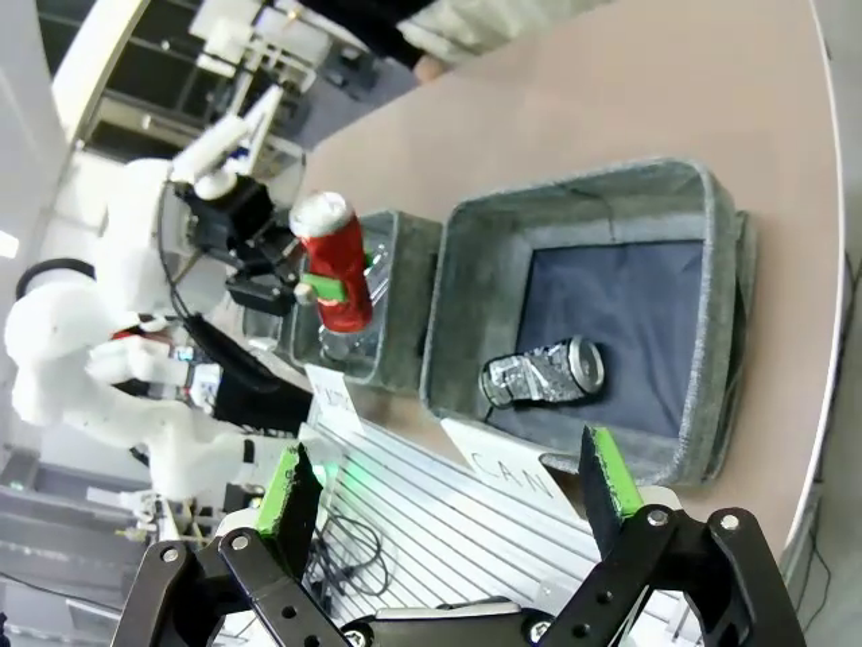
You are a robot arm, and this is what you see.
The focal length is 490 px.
I'd like to know the width of the dented can located at x=546, y=374. Report lengths in cm.
Answer:
4.9
How far is the dented can located at x=546, y=374 located from the basket located at x=465, y=298? Report lengths in cm.
Answer:
13.3
i need the depth for the red can located at x=330, y=260
Report lengths in cm.
Answer:
39.3
